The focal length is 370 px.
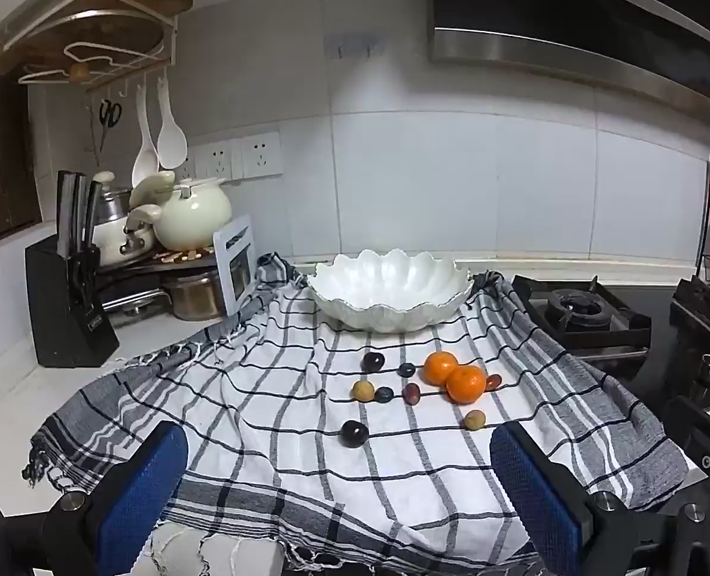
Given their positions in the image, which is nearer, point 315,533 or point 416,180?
point 315,533

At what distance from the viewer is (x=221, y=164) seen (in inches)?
28.34

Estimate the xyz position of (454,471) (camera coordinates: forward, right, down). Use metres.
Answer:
(0.311, 0.097, 0.173)

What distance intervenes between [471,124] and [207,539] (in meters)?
0.79

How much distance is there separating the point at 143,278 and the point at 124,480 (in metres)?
0.71

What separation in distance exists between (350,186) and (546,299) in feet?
1.44

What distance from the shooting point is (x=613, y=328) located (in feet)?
1.61

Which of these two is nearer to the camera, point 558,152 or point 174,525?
point 174,525

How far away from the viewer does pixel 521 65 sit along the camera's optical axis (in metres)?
0.56

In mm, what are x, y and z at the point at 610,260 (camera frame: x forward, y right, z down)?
(751, 632, -81)

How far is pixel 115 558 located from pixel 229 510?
0.864 feet

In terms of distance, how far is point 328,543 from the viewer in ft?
0.86

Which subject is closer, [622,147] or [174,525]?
[174,525]

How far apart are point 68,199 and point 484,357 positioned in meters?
0.65

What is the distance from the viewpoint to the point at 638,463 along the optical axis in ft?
0.87

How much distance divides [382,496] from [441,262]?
503 mm

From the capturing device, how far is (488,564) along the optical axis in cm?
25.5

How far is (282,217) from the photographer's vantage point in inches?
30.22

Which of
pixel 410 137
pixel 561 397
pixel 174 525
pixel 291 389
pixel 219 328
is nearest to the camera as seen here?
pixel 174 525

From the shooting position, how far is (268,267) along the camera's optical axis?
0.75 m

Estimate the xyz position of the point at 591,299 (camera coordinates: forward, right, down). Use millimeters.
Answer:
(550, 415, 11)

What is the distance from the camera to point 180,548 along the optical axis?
231 mm

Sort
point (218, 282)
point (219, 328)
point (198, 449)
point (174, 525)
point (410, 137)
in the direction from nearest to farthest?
point (174, 525)
point (198, 449)
point (219, 328)
point (218, 282)
point (410, 137)
